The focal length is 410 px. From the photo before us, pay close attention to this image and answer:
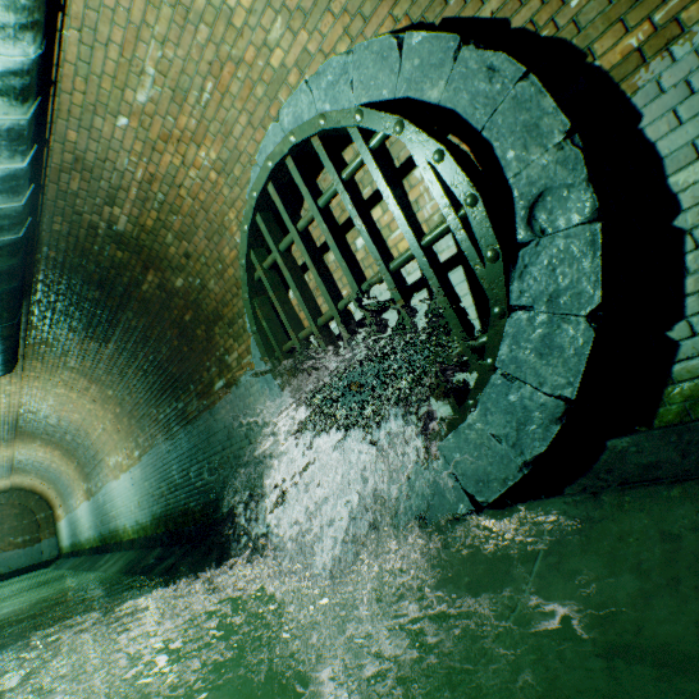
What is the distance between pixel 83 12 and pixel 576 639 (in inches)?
197

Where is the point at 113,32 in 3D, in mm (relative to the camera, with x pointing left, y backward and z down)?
(1920, -3423, -2572)

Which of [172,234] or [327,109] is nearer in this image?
[327,109]

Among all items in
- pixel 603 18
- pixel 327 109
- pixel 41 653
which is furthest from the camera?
pixel 41 653

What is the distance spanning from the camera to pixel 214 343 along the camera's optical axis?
574cm

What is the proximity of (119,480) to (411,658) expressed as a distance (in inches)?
446

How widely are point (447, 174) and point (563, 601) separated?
2126 mm

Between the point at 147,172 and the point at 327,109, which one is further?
the point at 147,172

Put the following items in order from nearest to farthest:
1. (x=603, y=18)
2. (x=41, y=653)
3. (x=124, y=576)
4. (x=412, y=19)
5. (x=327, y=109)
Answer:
(x=603, y=18) < (x=412, y=19) < (x=327, y=109) < (x=41, y=653) < (x=124, y=576)

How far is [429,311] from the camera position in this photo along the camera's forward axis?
303cm

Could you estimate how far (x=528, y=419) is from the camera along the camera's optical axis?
7.23ft

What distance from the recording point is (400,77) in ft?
8.74

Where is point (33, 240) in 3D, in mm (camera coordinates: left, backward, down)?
(4025, -5310, -1388)

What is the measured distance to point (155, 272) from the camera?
18.8ft

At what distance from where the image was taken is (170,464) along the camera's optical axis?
7.64m

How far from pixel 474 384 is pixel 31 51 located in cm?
350

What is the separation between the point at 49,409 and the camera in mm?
11324

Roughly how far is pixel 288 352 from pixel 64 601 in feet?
26.3

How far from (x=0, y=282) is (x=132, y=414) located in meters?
5.02

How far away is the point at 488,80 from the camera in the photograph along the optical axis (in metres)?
2.28

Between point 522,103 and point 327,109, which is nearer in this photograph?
point 522,103

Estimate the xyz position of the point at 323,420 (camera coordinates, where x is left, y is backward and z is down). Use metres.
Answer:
(0.23, -3.69, 0.65)

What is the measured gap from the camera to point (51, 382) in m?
9.69
